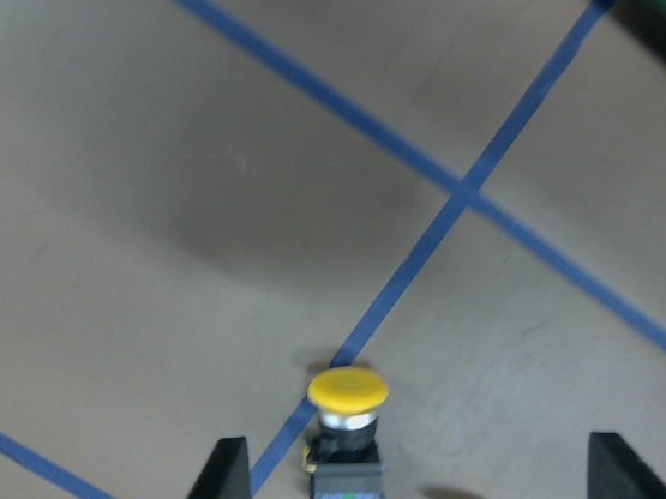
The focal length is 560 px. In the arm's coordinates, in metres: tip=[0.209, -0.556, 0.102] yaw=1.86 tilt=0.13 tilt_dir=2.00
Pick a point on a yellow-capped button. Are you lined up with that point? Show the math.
Yellow-capped button: pixel (352, 390)
Going straight down, the gripper lands at: (365, 341)
Gap right in the image ~ -0.009 m
Gap up in the image ~ -0.022 m
Image right, in the arm's axes = (cos(yaw), sin(yaw)) = (cos(1.86), sin(1.86)) = (-0.285, 0.958)
Image up, in the arm's axes = (-sin(yaw), cos(yaw)) = (-0.958, -0.285)
Move = gap right * image right + gap up * image up = -0.009 * (-0.285, 0.958) + (-0.022) * (-0.958, -0.285) = (0.024, -0.002) m
Goal = tip + move = (0.209, -0.556) + (0.024, -0.002) = (0.233, -0.558) m
Length of the move = sqrt(0.024**2 + (-0.002)**2) = 0.024 m
Lined up (within 0.02 m)? 0.024 >= 0.02, so no
